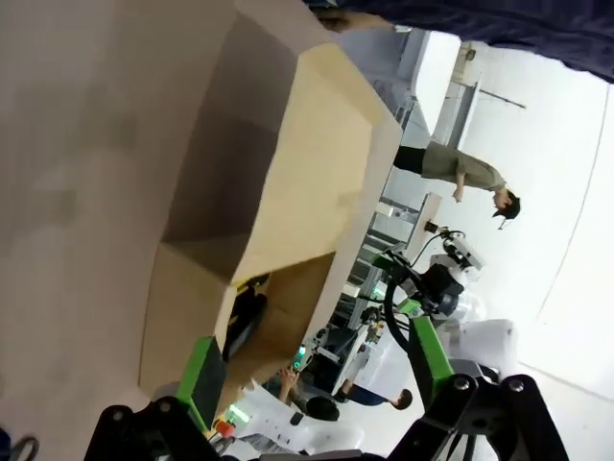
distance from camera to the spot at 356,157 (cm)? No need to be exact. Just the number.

40

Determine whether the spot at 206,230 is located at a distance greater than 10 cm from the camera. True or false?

True

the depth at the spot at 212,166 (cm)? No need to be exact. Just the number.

32

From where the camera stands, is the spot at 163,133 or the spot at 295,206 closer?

spot at 163,133

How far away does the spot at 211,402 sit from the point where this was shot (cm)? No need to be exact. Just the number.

12

